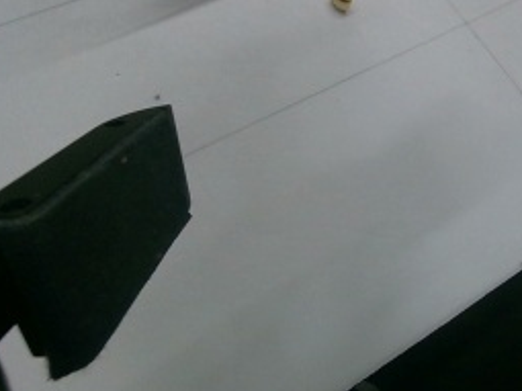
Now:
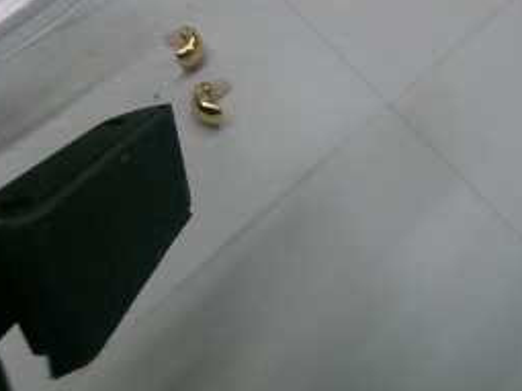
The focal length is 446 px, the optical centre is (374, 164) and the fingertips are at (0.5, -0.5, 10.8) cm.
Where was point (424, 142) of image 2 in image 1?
[488, 52]
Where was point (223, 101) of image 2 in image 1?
out of view
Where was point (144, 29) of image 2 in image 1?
out of view
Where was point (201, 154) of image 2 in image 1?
[331, 27]
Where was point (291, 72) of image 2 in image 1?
out of view
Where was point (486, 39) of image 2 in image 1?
out of view
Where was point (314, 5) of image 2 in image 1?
out of view
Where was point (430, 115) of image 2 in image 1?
[496, 36]
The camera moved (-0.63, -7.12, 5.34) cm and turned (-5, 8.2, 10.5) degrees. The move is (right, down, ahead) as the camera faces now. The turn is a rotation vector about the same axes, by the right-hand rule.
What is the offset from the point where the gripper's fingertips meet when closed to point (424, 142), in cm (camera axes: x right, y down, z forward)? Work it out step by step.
Same point in image 1: (488, 52)
Lens distortion: small
With the camera's turn undone = (488, 52) rotated by (5, -8.2, -10.5) degrees = (399, -1)
Shift in y = -1 − 142 = -143 px
Pixels from centre = -1 − 164 = -165 px
Depth = (focal length × move down − pixels from centre × move ahead) ÷ shift = (446 × (-7.12) − (-165) × 5.34) ÷ (-143) = (-3175.52 − (-881.1)) ÷ (-143) = -2294.42 ÷ (-143) = 16.0 cm
Right of the camera = (x − centre x) × depth ÷ focal length = (424 − 374) × 16.0 ÷ 446 = 1.8 cm
Down from the camera = (y − centre y) × depth ÷ focal length = (142 − 164) × 16.0 ÷ 446 = -0.8 cm
Offset = (right, down, depth) − fingertips = (1.8, -0.8, 16.0) − (0.5, -0.5, 10.8) = (1.3, -0.3, 5.2) cm
Between the fingers? no
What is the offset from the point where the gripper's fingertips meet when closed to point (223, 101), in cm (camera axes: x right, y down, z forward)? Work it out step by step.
Same point in image 1: out of view, so can't triangulate
Estimated depth ≈ 15.1 cm
Right of the camera = (x − centre x) × depth ÷ focal length = (223 − 374) × 15.1 ÷ 446 = -5.1 cm
Down from the camera = (y − centre y) × depth ÷ focal length = (101 − 164) × 15.1 ÷ 446 = -2.1 cm
Offset = (right, down, depth) − fingertips = (-5.1, -2.1, 15.1) − (0.5, -0.5, 10.8) = (-5.6, -1.6, 4.3) cm
Between the fingers? no
